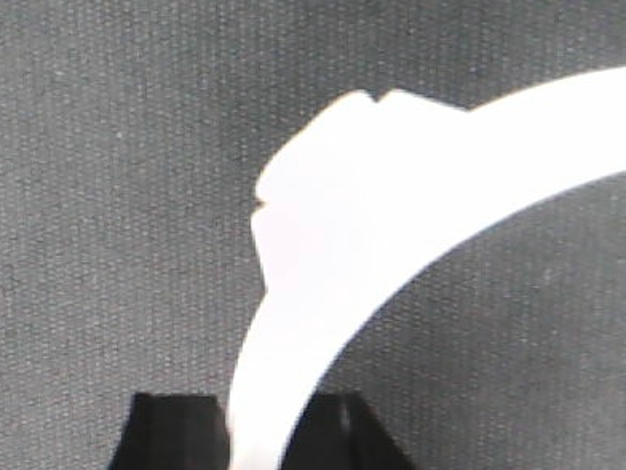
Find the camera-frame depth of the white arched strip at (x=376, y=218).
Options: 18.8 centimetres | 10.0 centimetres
10.0 centimetres
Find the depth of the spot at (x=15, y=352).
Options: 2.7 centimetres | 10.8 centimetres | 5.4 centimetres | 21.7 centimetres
21.7 centimetres
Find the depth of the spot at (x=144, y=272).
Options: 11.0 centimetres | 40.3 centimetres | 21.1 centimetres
21.1 centimetres
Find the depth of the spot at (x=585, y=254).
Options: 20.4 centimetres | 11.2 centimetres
20.4 centimetres
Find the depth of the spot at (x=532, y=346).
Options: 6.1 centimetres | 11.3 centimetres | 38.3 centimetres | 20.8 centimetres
20.8 centimetres
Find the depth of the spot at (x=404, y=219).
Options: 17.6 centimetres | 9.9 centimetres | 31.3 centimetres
9.9 centimetres
